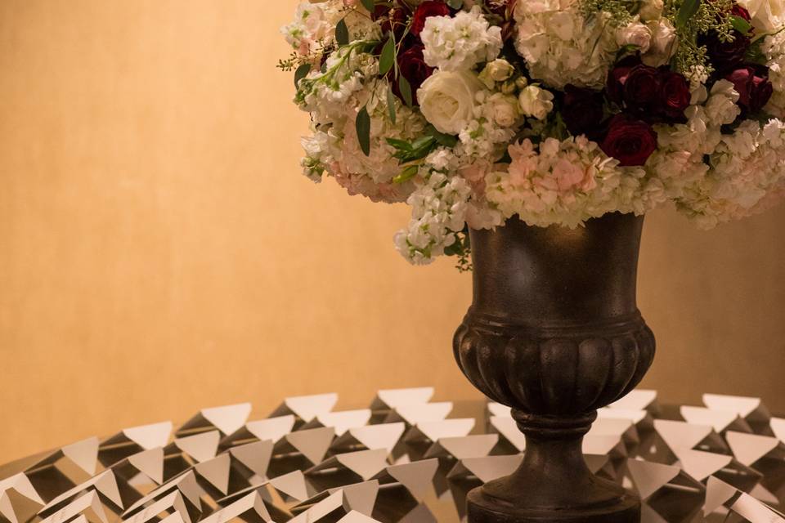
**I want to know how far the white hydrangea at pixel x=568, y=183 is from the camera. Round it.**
Around 152 centimeters.

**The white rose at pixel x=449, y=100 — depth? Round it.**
Around 154 centimeters.

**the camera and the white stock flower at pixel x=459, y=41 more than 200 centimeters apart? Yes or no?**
No.

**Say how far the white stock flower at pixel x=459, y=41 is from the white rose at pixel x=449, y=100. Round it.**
Around 7 centimeters.

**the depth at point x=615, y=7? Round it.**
Around 150 centimeters.

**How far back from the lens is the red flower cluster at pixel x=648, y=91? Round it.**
Around 150 centimeters.

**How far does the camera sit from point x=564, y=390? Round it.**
Around 165 centimeters.

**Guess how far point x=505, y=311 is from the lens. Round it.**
Around 167 centimeters.

